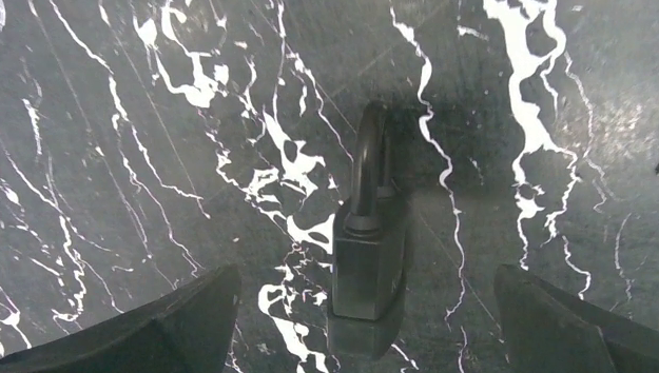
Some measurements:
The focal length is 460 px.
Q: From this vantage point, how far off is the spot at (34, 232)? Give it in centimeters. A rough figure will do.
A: about 27 centimeters
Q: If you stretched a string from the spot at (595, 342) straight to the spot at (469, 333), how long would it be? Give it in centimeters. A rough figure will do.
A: about 14 centimeters
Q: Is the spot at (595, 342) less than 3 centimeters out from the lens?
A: nope
